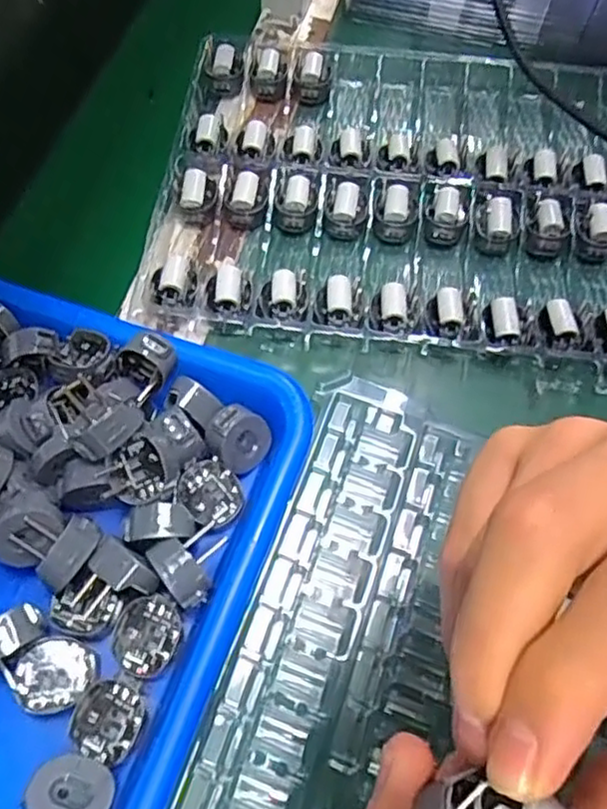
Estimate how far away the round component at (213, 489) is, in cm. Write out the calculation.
Endpoints: (185, 468), (235, 518)
True size: about 3.0 cm
Size in the image = sqrt((235 - 185)^2 + (518 - 468)^2) = 71 px
Focal length: about 680 px
Distance = focal length * true size / size in the image = 680 * 3.0 / 71 = 28.7 cm
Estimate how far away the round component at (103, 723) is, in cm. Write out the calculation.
Endpoints: (129, 681), (90, 758)
True size: about 3.1 cm
Size in the image = sqrt((129 - 90)^2 + (758 - 681)^2) = 86 px
Distance = focal length * true size / size in the image = 680 * 3.1 / 86 = 24.5 cm
